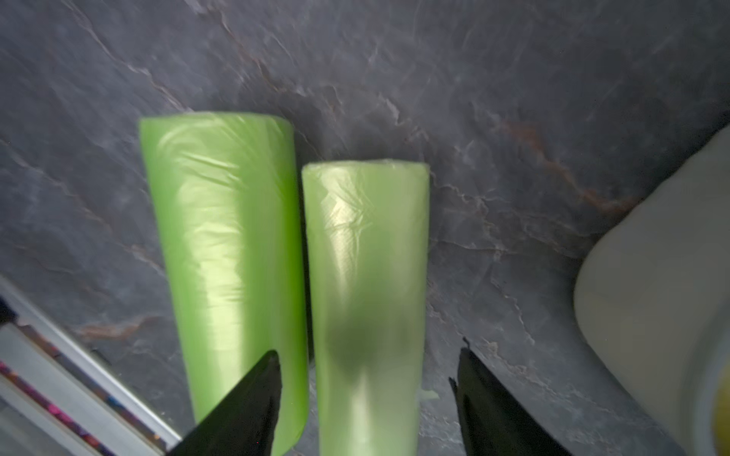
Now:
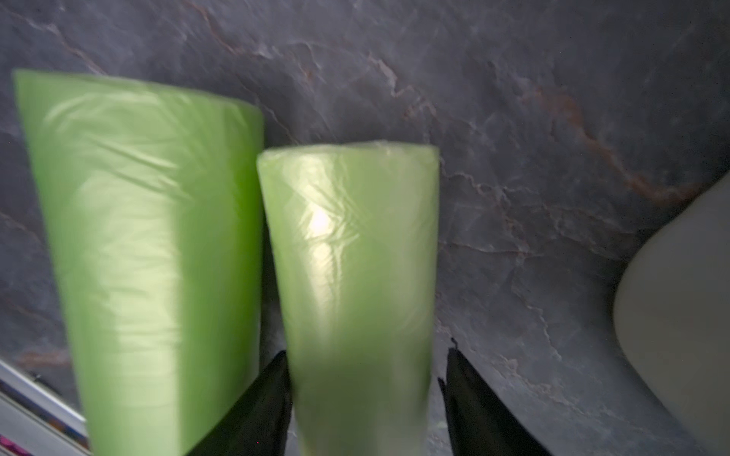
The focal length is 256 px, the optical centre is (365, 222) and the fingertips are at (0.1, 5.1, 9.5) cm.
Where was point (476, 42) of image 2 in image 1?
[459, 88]
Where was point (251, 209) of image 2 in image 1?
[291, 198]
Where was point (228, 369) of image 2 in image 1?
[279, 326]
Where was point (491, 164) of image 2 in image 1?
[472, 179]
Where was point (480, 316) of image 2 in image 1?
[465, 303]
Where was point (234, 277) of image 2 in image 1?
[279, 252]
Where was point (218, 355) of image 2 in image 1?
[272, 313]
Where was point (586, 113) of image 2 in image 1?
[544, 141]
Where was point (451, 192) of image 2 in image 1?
[440, 200]
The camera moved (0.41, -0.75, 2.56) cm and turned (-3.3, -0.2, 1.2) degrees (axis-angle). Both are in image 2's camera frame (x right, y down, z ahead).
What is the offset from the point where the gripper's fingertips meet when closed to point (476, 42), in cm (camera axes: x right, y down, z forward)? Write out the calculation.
Match in image 1: (459, 88)
Lens distortion: small
Corrected for the turn = (459, 88) rotated by (3.3, 0.2, -1.2) degrees = (460, 66)
Disparity in y = 66 - 42 = 24 px
Pixels from centre = 66 - 222 = -156 px
Depth = (focal length * move down - pixels from centre * move ahead) / disparity = (256 * (-0.75) - (-156) * 2.56) / 24 = (-192 - (-399.36)) / 24 = 207.36 / 24 = 8.6 cm
Right of the camera: about 3.7 cm
Down from the camera: about -5.7 cm
From the fingertips = (right, down, depth) - fingertips = (3.7, -5.7, 8.6) - (0.1, 5.1, 9.5) = (3.6, -10.8, -0.9) cm
Between the fingers? no
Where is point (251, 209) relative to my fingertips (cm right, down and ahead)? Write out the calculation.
Match in image 1: (291, 198)
Lens distortion: small
Corrected for the turn = (291, 198) rotated by (3.3, 0.2, -1.2) degrees = (291, 185)
Disparity in x = 291 - 251 = 40 px
Pixels from centre = 291 - 365 = -74 px
Depth = (focal length * move right - pixels from centre * move ahead) / disparity = (256 * 0.41 - (-74) * 2.56) / 40 = (104.96 - (-189.44)) / 40 = 294.4 / 40 = 7.4 cm
Right of the camera = (x - centre x) * depth / focal length = (251 - 365) * 7.4 / 256 = -3.3 cm
Down from the camera = (y - centre y) * depth / focal length = (209 - 222) * 7.4 / 256 = -0.4 cm
From the fingertips = (right, down, depth) - fingertips = (-3.3, -0.4, 7.4) - (0.1, 5.1, 9.5) = (-3.4, -5.5, -2.1) cm
Between the fingers? no
